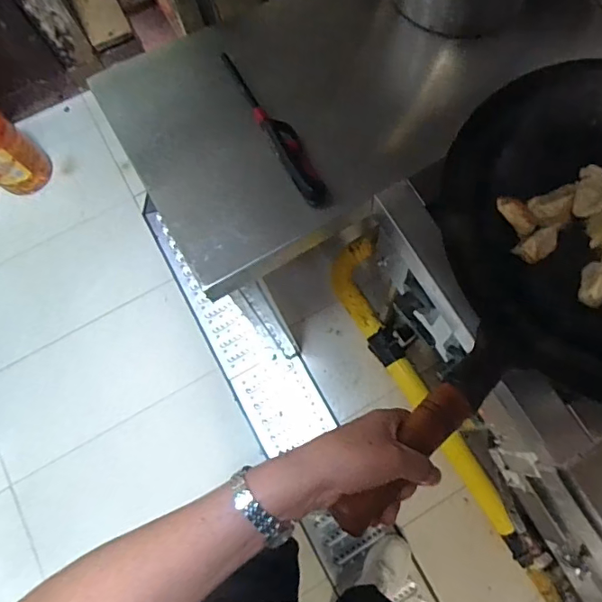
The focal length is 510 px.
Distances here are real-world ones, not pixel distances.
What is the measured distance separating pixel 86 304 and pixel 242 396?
51.7 centimetres

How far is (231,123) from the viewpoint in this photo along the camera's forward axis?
69.8 cm

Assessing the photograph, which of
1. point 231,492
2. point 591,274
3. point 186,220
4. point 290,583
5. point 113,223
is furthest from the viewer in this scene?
point 113,223

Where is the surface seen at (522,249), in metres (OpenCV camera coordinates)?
(0.264, -0.062, 0.580)

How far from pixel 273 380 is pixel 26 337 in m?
0.689

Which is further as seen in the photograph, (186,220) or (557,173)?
(186,220)

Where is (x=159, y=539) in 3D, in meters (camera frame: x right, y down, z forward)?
(-0.090, 0.154, 0.352)

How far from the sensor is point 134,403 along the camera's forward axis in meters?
1.405

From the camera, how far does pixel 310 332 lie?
139.8 cm

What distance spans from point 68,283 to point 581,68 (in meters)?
1.387

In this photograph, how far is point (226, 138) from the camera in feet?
2.277

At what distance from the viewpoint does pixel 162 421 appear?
1380mm

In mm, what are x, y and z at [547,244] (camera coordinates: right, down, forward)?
(299, -69, 586)

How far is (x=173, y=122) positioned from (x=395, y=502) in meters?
0.577

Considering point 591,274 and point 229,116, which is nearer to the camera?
point 591,274

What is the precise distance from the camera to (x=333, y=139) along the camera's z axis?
2.561 ft

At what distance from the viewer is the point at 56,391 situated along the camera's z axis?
1.424 metres

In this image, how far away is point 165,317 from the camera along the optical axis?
57.44 inches

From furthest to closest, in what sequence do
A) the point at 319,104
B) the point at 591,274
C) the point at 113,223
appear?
the point at 113,223 → the point at 319,104 → the point at 591,274

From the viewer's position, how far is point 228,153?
68.9cm

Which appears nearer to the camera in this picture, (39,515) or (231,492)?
(231,492)

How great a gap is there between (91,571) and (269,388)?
1.056 metres

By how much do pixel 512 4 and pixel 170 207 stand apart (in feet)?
1.936
